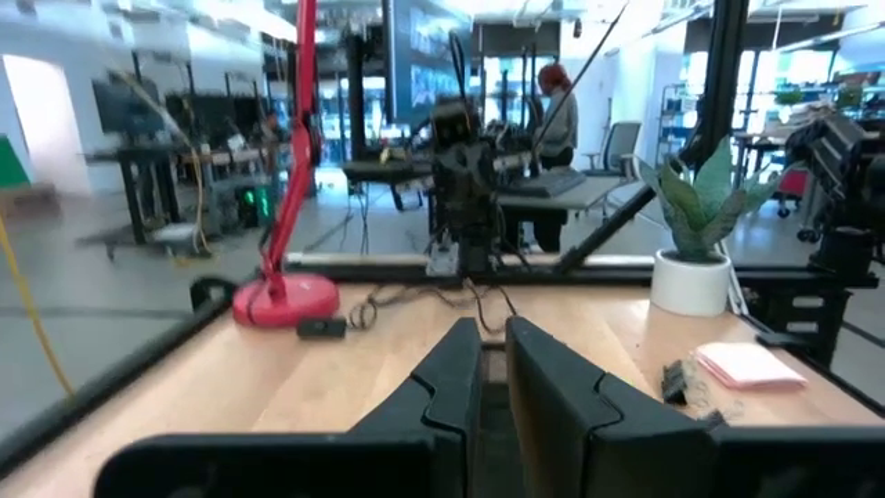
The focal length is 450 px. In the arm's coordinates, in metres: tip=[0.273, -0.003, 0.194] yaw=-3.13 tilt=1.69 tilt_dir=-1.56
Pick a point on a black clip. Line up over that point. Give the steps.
Black clip: pixel (674, 386)
Where the gripper would land: below the image
Error right in the image ≈ 0.209 m
Error up in the image ≈ 0.293 m
Image right, in the arm's axes = (cos(yaw), sin(yaw)) = (cos(-3.13), sin(-3.13)) = (-1.000, -0.012)
Image up, in the arm's axes = (-sin(yaw), cos(yaw)) = (0.012, -1.000)
Move = error right · image right + error up · image up = 0.209 · (-1.000, -0.012) + 0.293 · (0.012, -1.000) = (-0.205, -0.296) m
New position = tip + move = (0.273, -0.003) + (-0.205, -0.296) = (0.068, -0.299) m
Length of the move = √((-0.205)² + (-0.296)²) = 0.360 m
Lined up already (within 0.02 m)? 0.360 ≥ 0.02, so no
